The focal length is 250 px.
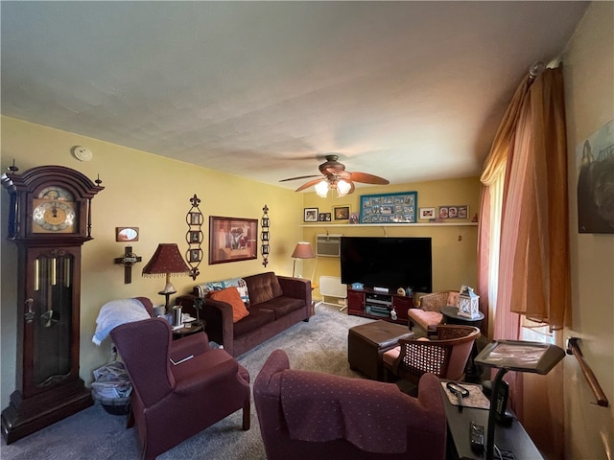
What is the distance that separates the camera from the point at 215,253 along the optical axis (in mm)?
3701

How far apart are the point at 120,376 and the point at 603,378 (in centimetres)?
314

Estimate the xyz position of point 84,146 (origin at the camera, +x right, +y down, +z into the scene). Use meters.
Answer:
(-2.12, -0.80, 2.36)

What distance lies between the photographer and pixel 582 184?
101cm

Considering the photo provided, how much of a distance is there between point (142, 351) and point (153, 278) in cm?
166

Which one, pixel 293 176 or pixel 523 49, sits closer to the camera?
pixel 523 49

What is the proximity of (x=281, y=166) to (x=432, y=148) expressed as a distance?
1.84 m

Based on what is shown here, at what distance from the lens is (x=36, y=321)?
194 cm

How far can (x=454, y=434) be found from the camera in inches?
48.8

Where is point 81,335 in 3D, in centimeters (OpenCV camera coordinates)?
(-213, 100, 232)

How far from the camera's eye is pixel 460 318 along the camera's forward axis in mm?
2992

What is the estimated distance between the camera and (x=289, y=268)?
529 centimetres

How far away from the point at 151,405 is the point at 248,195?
3.23 meters

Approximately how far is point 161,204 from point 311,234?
3208 millimetres

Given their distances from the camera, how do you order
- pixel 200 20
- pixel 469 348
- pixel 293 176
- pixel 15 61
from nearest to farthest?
pixel 200 20 < pixel 15 61 < pixel 469 348 < pixel 293 176

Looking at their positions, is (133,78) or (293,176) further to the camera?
(293,176)

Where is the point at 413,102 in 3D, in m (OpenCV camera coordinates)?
(0.73, -0.88, 1.71)

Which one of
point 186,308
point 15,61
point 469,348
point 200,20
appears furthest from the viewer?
point 186,308

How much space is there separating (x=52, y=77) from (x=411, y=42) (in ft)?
6.54

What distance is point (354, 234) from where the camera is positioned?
5.04m

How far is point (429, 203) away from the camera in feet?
14.3

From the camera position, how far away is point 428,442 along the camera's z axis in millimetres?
1035

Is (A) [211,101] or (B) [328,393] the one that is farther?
(A) [211,101]
